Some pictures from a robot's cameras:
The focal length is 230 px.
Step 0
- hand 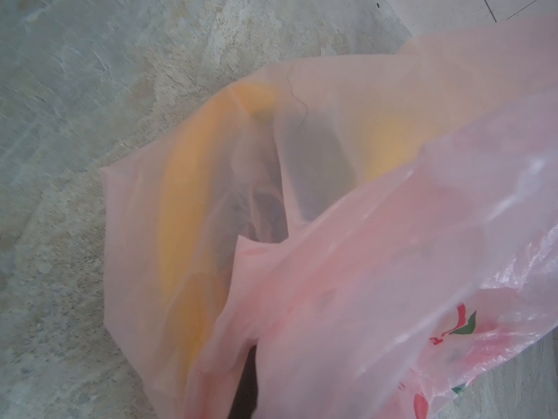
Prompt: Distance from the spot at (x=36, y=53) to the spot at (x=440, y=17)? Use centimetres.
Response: It comes to 50.2 cm.

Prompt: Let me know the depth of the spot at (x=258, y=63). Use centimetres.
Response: 19.8 cm or so.

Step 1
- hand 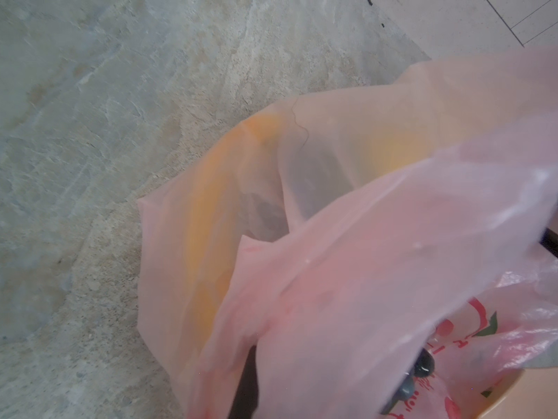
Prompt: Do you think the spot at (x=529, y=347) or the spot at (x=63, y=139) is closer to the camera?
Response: The spot at (x=63, y=139), by the look of it.

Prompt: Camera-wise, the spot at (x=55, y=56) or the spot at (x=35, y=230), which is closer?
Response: The nearer one is the spot at (x=35, y=230).

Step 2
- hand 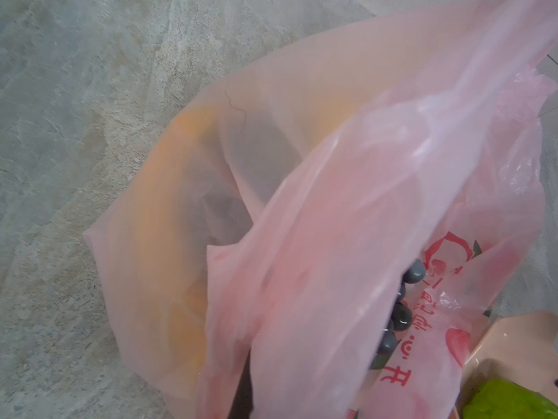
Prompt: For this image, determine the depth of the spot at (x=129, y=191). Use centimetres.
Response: I'd say 15.4 cm.

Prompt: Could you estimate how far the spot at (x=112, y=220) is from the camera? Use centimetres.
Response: 14.5 cm.

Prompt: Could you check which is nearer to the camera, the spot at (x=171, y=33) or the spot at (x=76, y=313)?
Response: Closer: the spot at (x=76, y=313)

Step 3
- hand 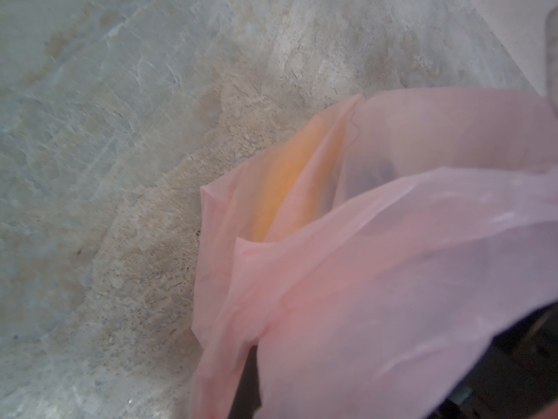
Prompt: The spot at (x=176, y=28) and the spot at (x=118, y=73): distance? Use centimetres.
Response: I get 4.4 cm.

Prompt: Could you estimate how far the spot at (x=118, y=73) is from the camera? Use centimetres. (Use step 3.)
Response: Maybe 12.1 cm.

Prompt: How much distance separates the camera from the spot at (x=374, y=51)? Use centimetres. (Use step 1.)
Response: Roughly 31.7 cm from the viewpoint.

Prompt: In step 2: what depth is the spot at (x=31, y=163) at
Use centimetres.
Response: Its depth is about 13.4 cm.

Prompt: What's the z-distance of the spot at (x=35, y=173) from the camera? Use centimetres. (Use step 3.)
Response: Estimated at 9.8 cm.

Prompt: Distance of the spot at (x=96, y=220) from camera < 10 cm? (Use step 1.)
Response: no

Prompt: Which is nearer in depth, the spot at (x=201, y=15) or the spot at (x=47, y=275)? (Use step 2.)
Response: The spot at (x=47, y=275).

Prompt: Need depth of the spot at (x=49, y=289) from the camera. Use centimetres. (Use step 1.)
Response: It's about 11.3 cm away.

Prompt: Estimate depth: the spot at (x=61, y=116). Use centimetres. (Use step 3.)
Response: Estimated at 10.6 cm.

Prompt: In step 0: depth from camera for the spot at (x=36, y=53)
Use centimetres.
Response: Its depth is about 11.5 cm.

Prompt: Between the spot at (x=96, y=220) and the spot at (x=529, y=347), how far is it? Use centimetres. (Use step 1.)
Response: Close to 33.3 cm.

